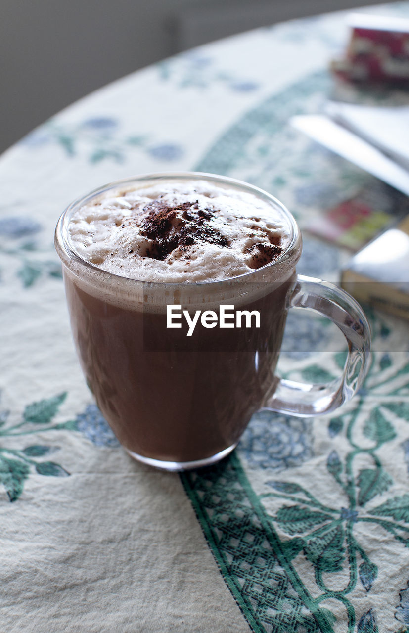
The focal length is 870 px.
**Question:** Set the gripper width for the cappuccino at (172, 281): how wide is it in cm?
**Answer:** 7.9 centimetres

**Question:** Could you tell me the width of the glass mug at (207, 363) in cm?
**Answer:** 10.9 centimetres

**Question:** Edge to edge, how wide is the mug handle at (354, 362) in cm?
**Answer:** 3.6 centimetres

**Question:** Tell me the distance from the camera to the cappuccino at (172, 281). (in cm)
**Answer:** 29.6 centimetres

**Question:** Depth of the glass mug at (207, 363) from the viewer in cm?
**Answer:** 31.1 centimetres

